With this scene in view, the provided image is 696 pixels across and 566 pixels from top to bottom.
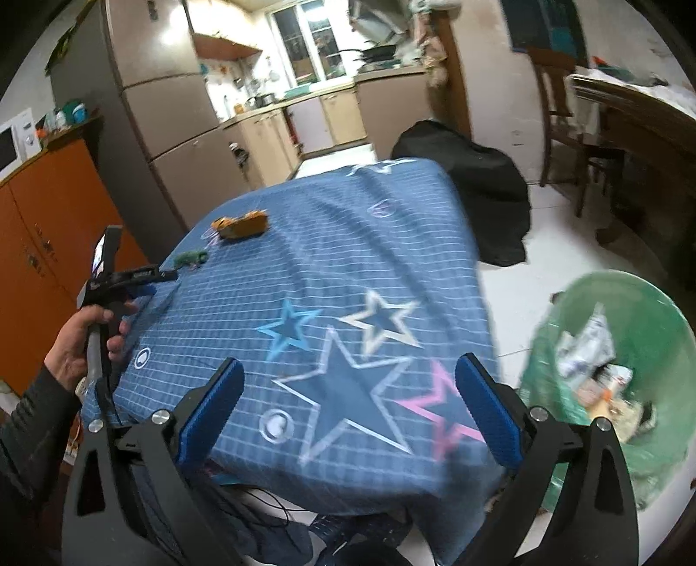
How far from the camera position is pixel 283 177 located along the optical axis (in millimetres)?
2221

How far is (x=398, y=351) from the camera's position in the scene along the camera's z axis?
0.203 metres

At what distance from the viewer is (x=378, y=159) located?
5.327 feet

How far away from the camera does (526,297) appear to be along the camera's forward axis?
805 millimetres

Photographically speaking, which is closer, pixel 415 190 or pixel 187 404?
pixel 187 404

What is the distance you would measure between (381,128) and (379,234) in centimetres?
150.0

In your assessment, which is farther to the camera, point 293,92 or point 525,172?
point 293,92

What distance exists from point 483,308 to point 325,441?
0.545 ft

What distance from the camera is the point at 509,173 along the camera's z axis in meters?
1.019

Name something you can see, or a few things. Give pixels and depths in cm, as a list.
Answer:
- green plastic bag [542,370]: 18.0 cm

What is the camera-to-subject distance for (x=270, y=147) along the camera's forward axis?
6.444 feet

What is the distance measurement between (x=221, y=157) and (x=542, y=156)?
6.191ft

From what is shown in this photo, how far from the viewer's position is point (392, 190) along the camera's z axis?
40.0cm

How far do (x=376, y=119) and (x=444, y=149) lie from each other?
565 millimetres

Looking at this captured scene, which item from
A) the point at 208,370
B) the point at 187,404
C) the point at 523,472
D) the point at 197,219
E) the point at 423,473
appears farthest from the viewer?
the point at 197,219

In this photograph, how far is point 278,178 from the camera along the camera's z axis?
2072 millimetres

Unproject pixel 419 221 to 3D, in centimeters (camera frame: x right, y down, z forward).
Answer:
(8.5, -8.3, 32.1)

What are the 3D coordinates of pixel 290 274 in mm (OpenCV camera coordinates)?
(-72, -15, 311)
